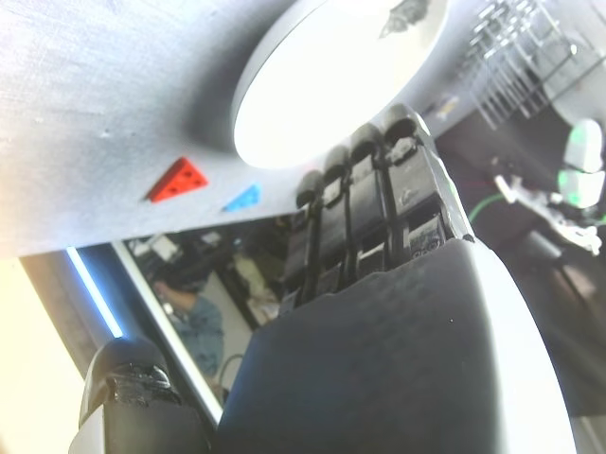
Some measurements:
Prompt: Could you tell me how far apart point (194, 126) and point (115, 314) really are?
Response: Approximately 419 millimeters.

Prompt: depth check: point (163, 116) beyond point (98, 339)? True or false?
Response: False.

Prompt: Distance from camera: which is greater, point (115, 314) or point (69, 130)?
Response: Point (115, 314).

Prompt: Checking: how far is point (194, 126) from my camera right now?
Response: Approximately 222 millimeters.

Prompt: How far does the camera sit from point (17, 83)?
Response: Approximately 124 millimeters.

